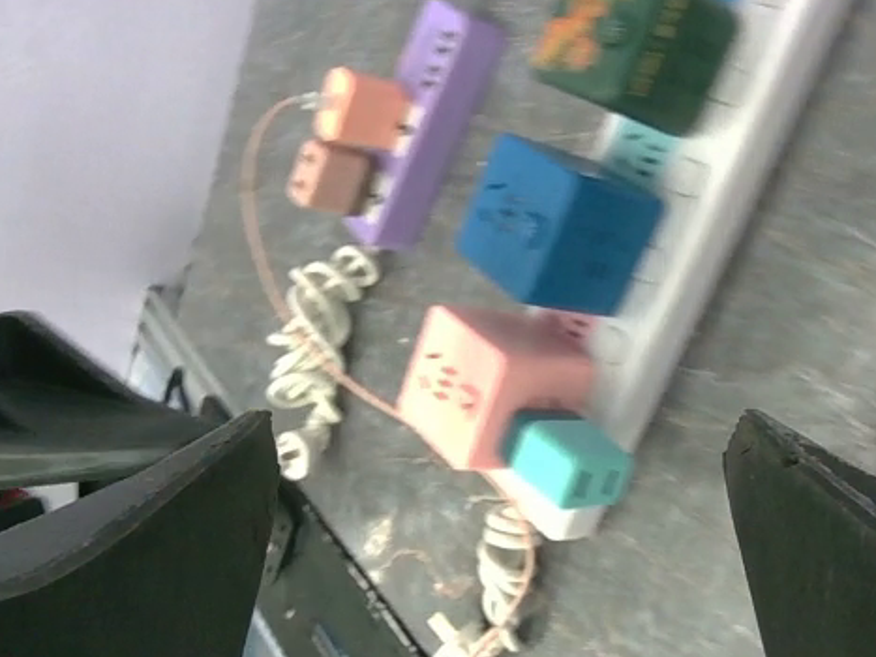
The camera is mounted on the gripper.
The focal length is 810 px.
Would a line sliding down from the top of the photo reach the pink cube-shaped socket adapter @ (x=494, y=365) before the purple power strip?
=> No
Rotating the picture 90 degrees counterclockwise, which would sit farther right, the pink cube-shaped socket adapter or the purple power strip?
=> The pink cube-shaped socket adapter
